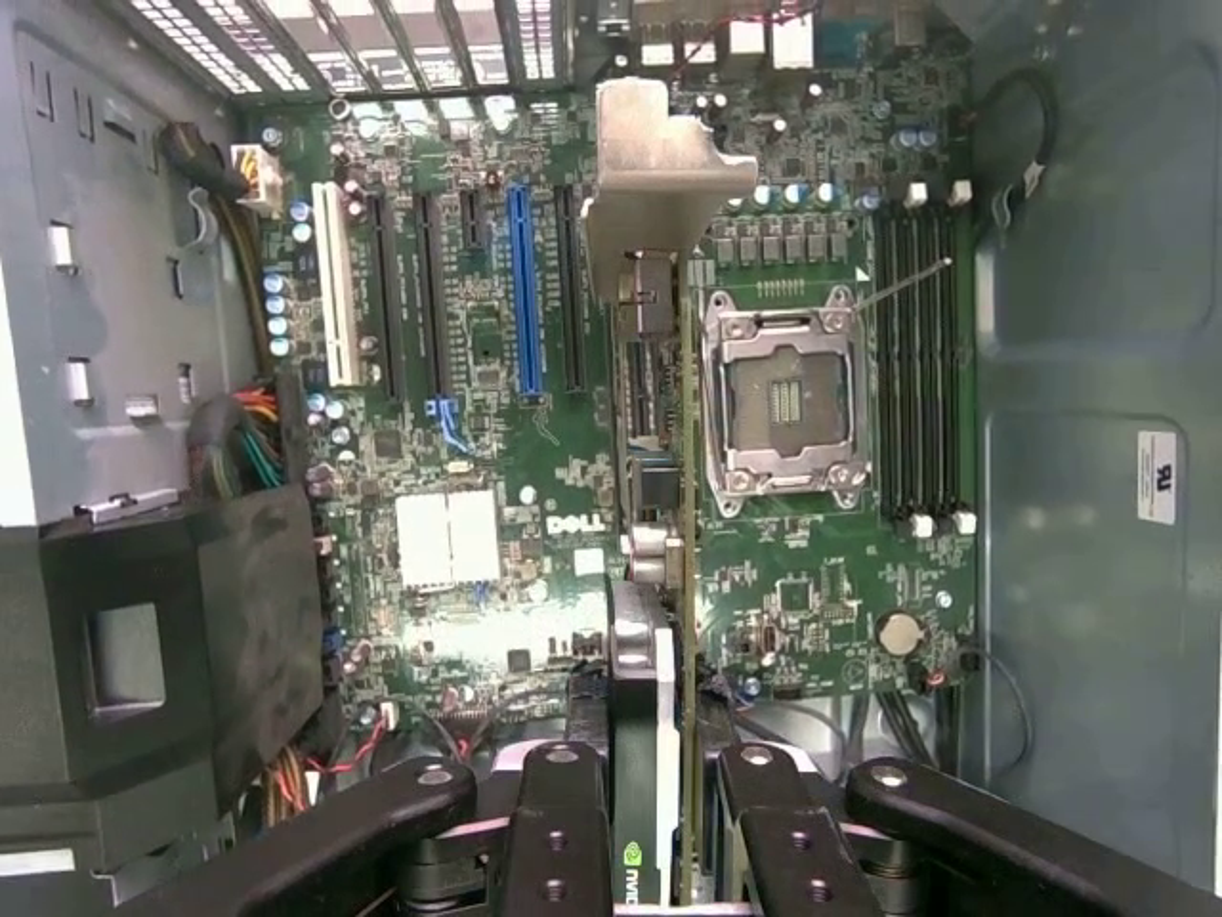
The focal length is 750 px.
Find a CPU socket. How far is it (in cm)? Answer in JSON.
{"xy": [787, 430], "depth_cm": 34.6}
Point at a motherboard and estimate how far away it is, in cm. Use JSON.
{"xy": [440, 319], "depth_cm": 32.9}
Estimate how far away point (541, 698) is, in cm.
35.5
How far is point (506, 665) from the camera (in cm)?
35.4
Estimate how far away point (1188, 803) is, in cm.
23.1
